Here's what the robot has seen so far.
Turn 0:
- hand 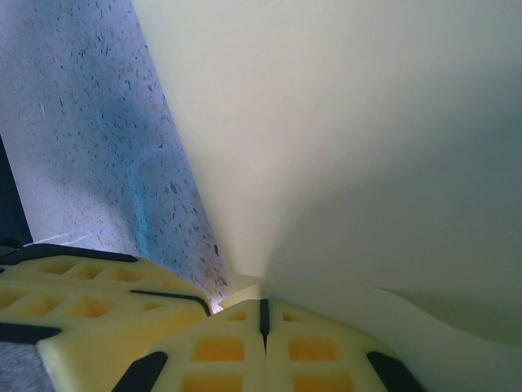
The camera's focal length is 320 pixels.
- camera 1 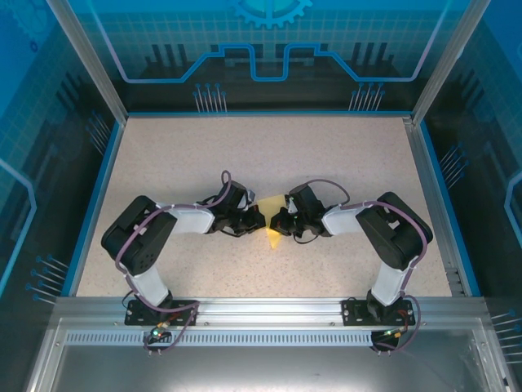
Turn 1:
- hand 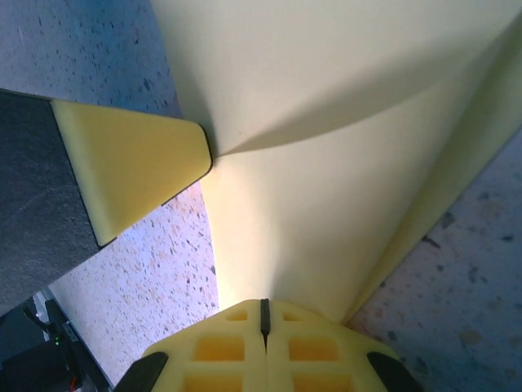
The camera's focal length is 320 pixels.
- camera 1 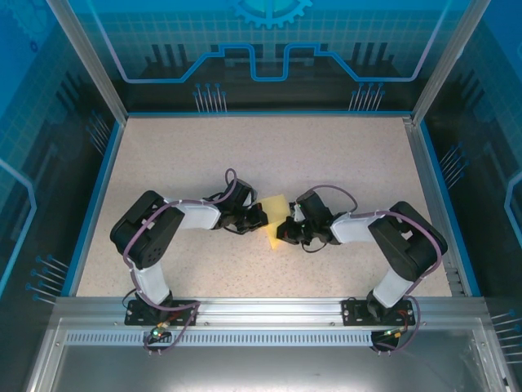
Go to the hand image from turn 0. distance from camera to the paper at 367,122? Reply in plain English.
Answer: I'd estimate 5.8 centimeters.
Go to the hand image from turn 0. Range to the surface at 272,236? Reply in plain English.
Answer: About 8.5 centimeters from the camera.
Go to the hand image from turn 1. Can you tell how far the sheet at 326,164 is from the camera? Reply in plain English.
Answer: The camera is 7.0 centimeters from the sheet at 326,164.
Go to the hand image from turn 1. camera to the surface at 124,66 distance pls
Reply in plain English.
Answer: 13.0 centimeters or so.
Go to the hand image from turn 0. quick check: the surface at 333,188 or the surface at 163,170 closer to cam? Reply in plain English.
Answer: The surface at 333,188 is closest.
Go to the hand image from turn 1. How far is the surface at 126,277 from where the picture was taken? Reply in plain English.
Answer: The depth is 19.3 centimeters.
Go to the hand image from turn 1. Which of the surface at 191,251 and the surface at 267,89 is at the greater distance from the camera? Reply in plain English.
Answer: It would be the surface at 191,251.
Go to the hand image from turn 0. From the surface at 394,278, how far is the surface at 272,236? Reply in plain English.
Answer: Approximately 3.3 centimeters.
